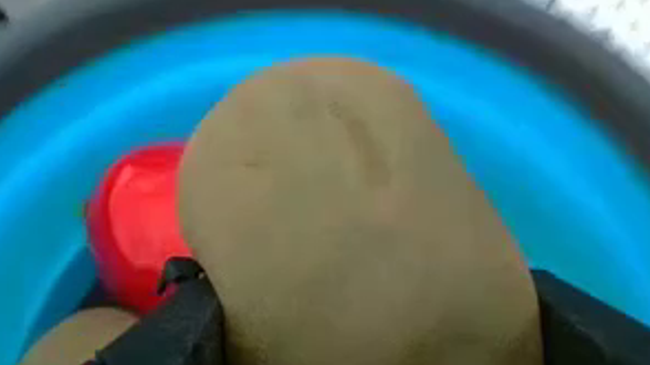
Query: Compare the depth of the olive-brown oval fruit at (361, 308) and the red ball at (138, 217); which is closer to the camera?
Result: The olive-brown oval fruit.
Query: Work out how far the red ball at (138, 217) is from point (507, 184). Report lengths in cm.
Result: About 10 cm.
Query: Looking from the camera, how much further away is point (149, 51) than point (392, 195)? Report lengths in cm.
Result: About 9 cm.
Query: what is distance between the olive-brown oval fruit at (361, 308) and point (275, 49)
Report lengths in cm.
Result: About 12 cm.
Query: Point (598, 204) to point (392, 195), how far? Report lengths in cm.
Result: About 10 cm.
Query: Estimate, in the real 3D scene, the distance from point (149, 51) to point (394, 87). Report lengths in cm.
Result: About 10 cm.
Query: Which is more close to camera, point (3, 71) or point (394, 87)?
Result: Point (394, 87).
